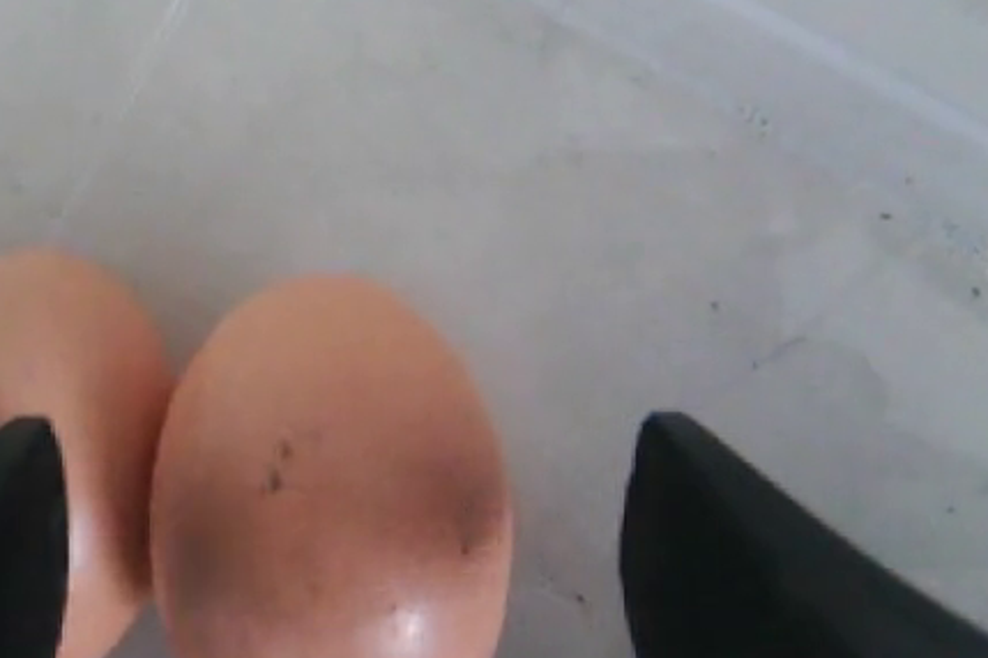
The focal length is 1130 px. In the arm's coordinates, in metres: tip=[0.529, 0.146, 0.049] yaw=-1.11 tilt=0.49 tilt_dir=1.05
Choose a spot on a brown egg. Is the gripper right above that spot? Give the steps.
Brown egg: at (332, 518)
Going straight down, the gripper lands at: (341, 495)
Offset right in the picture ≈ 0.000 m
Offset up in the picture ≈ -0.001 m
Picture right, in the arm's axes = (cos(yaw), sin(yaw)) = (cos(-1.11), sin(-1.11)) = (0.445, -0.896)
Picture up, in the arm's axes = (-sin(yaw), cos(yaw)) = (0.896, 0.445)
Move = offset right * picture right + offset up * picture up = 0.000 * (0.445, -0.896) + (-0.001) * (0.896, 0.445) = (-0.001, 0.000) m
Goal = tip + move = (0.529, 0.146) + (-0.001, 0.000) = (0.528, 0.146) m
Distance to move = sqrt((-0.001)^2 + 0.000^2) = 0.001 m
Lined up (within 0.02 m)? 0.001 < 0.02, so yes
